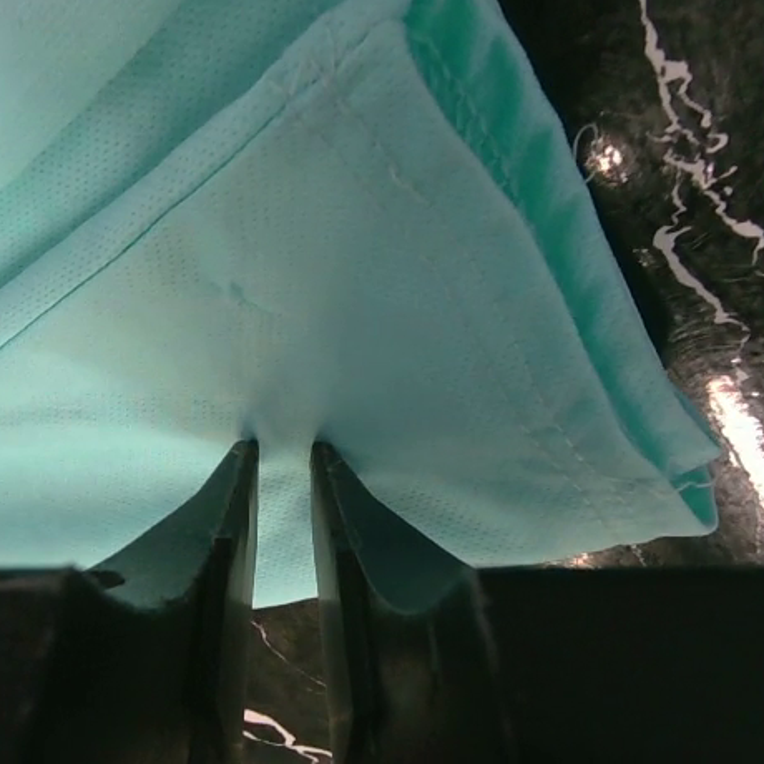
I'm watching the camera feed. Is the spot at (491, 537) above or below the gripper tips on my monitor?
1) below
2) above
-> 1
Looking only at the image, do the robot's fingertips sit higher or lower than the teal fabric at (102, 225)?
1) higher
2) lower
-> 2
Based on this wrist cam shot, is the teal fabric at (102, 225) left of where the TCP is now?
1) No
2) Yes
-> 2
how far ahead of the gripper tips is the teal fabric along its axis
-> 1.7 cm
